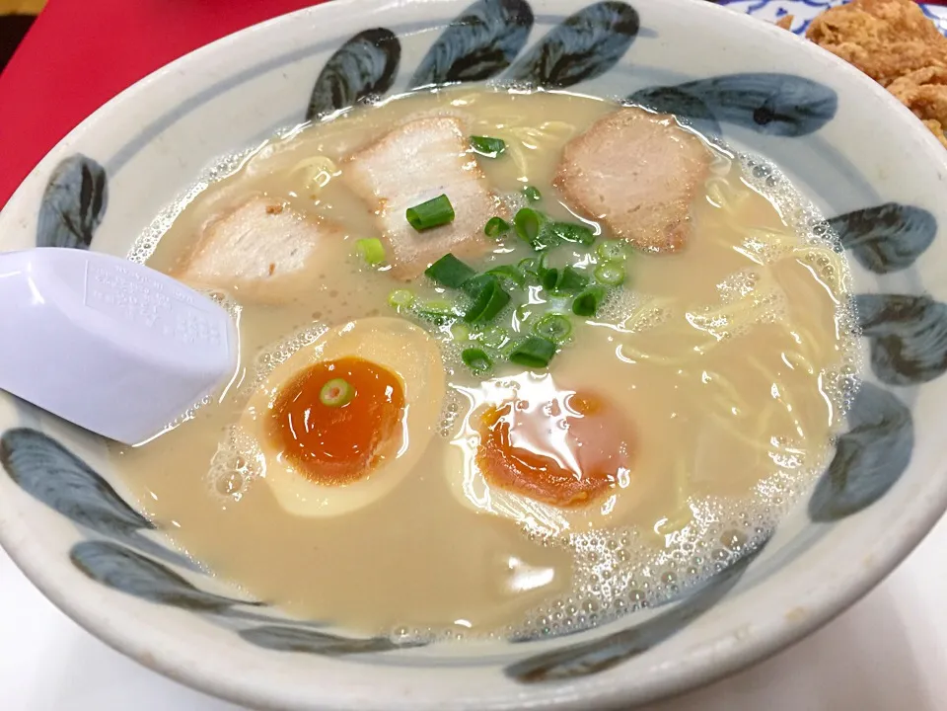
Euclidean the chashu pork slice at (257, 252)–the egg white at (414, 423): 7.0 cm
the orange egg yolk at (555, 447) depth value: 23.2 cm
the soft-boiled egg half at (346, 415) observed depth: 23.7 cm
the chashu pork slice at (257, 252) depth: 27.3 cm
